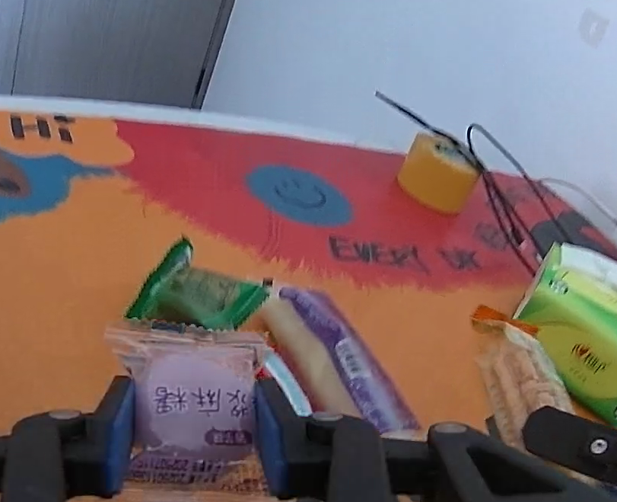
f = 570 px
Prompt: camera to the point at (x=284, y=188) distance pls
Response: Around 0.475 m.

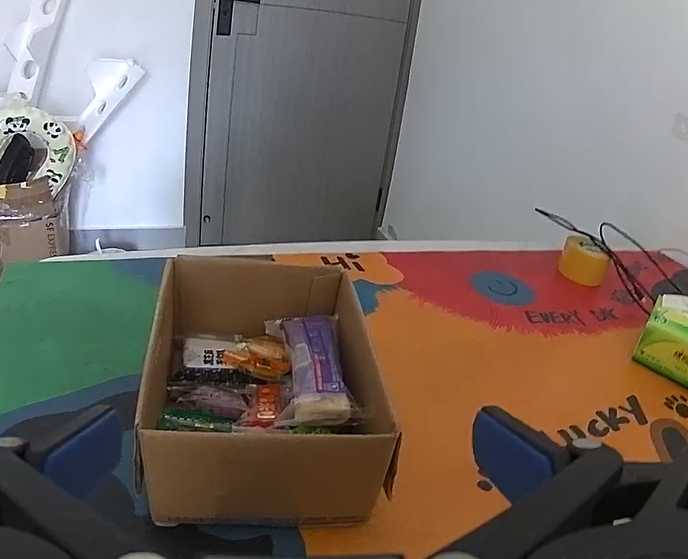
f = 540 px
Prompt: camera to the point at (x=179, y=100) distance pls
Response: Around 1.855 m.

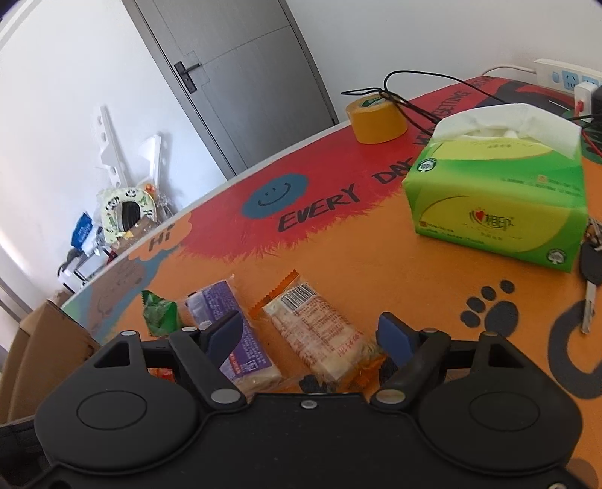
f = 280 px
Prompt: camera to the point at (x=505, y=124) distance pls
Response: Around 0.145 m.

